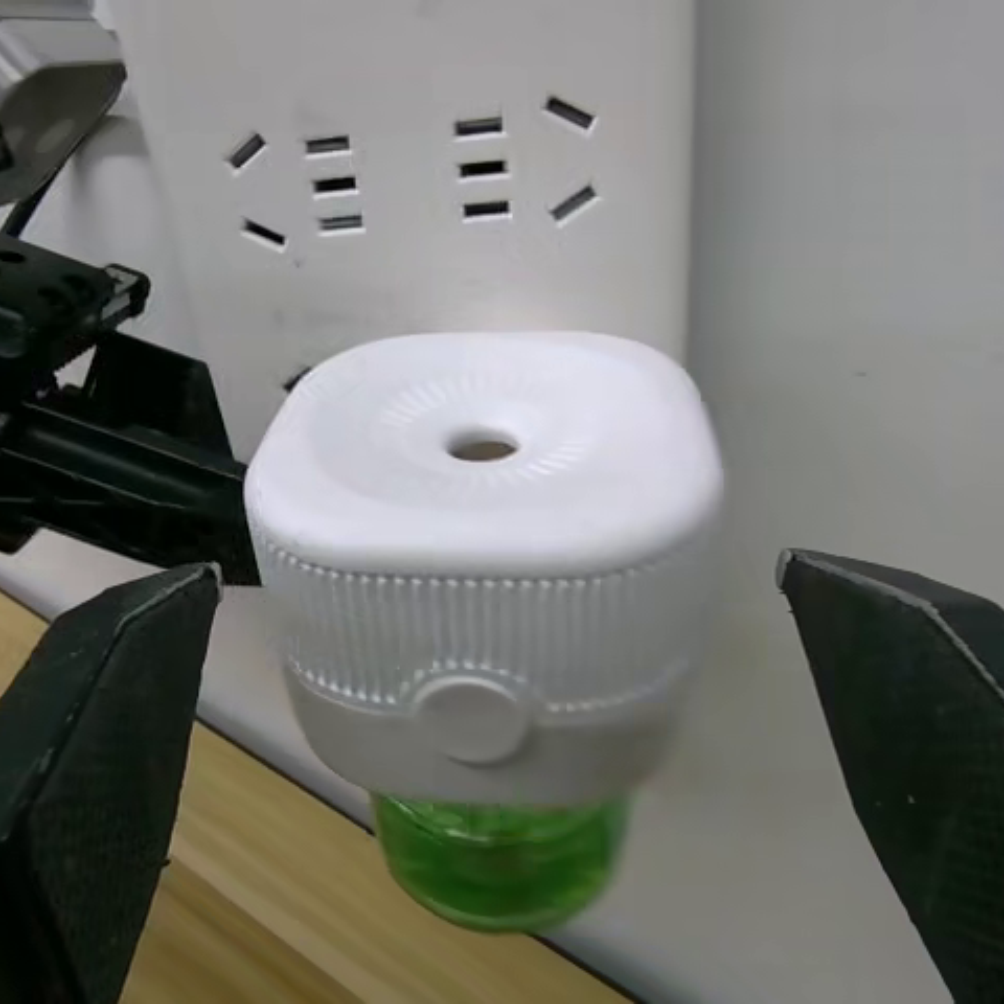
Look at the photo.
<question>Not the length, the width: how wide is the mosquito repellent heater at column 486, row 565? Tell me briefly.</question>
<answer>About 49 mm.</answer>
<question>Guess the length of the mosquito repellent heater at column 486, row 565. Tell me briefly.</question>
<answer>around 97 mm</answer>
